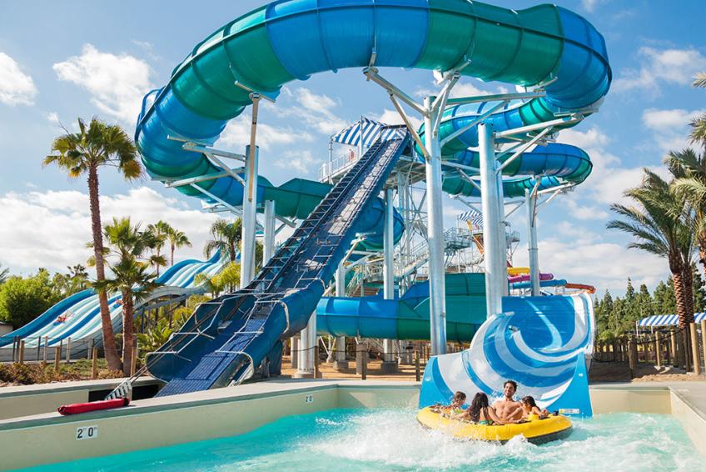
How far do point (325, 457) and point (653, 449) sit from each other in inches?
170

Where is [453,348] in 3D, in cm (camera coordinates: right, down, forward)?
(439, 489, 2430)

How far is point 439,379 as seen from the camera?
34.0ft

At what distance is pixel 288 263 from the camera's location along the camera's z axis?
13645 mm

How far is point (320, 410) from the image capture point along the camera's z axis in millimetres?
10562

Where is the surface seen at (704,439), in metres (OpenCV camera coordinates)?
(4.07, 2.35, 6.32)

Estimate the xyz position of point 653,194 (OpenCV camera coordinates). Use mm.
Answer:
(9977, -1366, 18196)

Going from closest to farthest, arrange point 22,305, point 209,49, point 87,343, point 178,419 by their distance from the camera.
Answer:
1. point 178,419
2. point 209,49
3. point 87,343
4. point 22,305

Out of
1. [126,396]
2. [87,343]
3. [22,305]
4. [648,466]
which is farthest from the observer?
[22,305]

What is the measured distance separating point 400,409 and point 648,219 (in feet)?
42.8

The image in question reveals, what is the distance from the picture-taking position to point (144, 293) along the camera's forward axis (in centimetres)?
1677

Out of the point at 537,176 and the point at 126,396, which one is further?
the point at 537,176

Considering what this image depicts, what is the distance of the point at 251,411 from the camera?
8995mm

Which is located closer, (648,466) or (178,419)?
(648,466)

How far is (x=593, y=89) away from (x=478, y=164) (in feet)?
28.0

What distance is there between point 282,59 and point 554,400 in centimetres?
860

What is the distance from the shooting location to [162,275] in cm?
4034

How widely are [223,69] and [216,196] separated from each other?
28.0 feet

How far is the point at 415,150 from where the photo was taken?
20.1m

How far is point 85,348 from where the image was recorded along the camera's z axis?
25.9 m

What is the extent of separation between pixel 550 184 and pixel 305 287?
16432 millimetres

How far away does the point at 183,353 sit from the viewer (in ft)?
36.4

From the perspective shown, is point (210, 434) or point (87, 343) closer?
point (210, 434)
